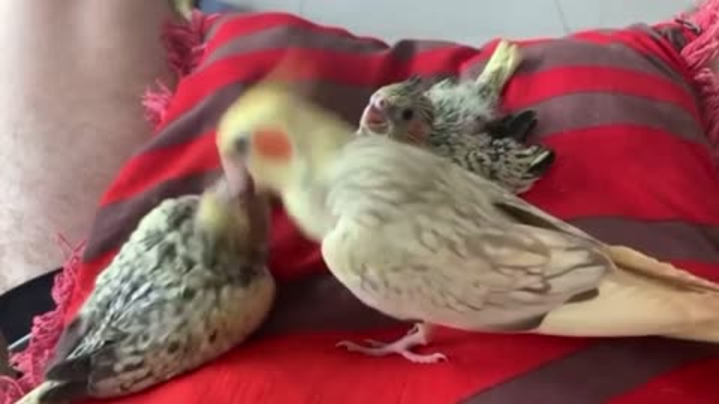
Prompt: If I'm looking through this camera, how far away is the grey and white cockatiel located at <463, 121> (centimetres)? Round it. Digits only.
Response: 90

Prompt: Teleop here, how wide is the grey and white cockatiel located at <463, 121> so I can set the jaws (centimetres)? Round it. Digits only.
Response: 6

